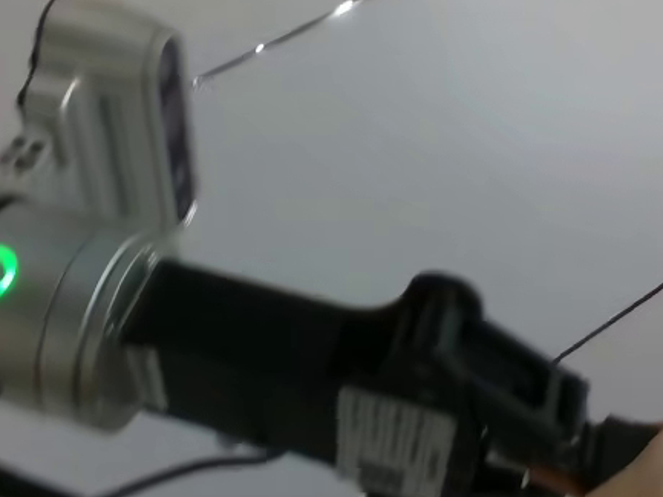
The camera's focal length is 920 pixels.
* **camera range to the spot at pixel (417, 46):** 78.7 centimeters
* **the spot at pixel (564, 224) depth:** 88.2 centimeters
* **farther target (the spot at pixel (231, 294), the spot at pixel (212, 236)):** The spot at pixel (212, 236)
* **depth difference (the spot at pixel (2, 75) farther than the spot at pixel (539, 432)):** 37.0 centimeters
